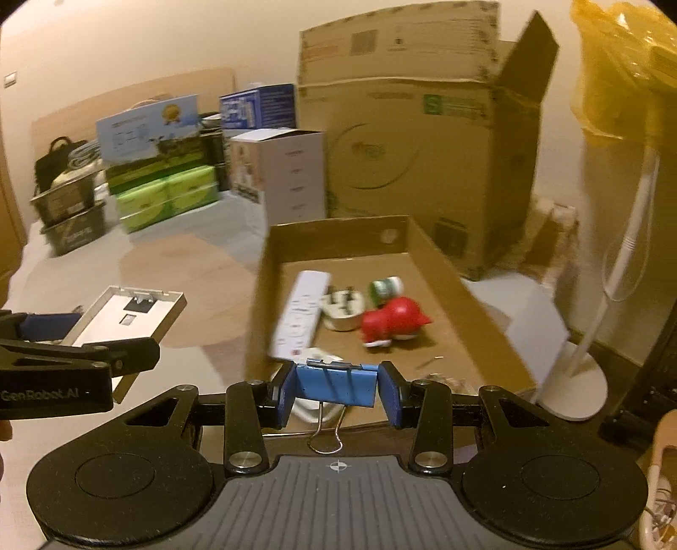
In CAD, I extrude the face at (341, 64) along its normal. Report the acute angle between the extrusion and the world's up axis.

81 deg

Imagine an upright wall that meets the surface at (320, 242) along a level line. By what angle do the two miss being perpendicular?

88 deg

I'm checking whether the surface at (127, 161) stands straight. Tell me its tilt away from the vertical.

0 deg

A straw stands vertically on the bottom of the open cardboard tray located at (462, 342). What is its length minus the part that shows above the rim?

0.060 metres

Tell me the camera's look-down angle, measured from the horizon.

33 deg

